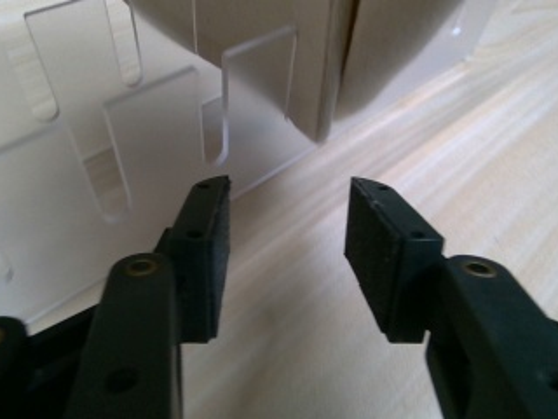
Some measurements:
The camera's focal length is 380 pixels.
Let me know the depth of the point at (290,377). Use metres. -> 0.126
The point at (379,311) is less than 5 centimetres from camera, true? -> No.
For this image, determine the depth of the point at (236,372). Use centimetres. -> 12.7
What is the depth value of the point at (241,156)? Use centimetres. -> 15.2
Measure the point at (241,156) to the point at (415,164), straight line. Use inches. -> 3.4
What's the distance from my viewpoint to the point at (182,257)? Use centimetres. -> 8.0
